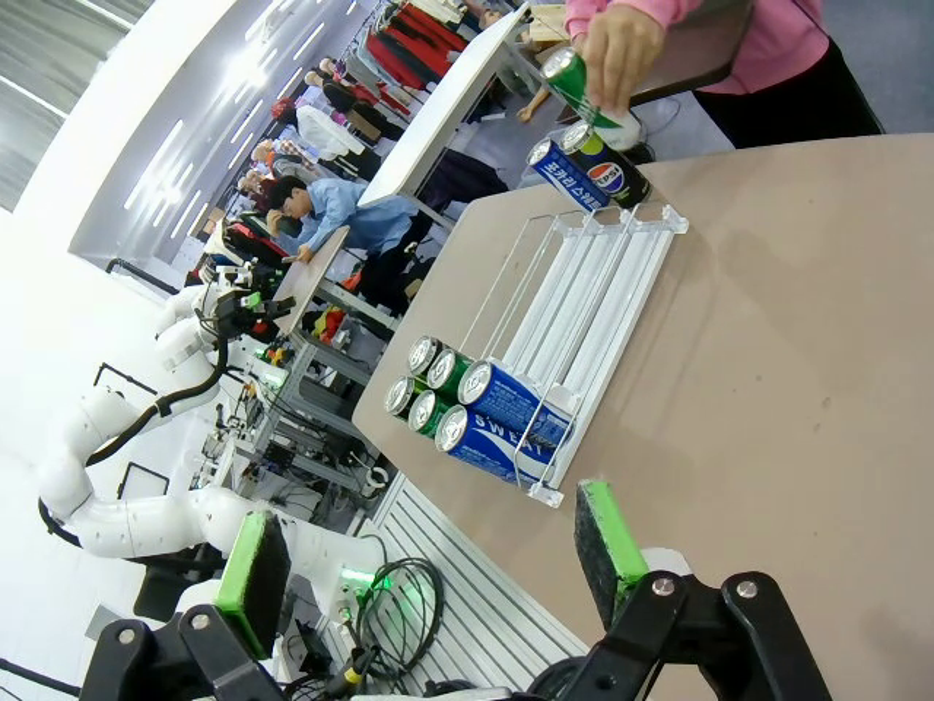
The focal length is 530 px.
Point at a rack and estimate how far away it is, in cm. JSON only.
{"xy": [575, 300], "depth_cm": 71.4}
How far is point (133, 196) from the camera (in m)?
3.985
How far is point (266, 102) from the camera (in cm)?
512.5
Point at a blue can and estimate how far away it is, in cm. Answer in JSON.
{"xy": [546, 156], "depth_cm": 71.3}
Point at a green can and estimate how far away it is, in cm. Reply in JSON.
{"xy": [445, 373], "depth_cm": 61.3}
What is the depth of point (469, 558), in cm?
87.6
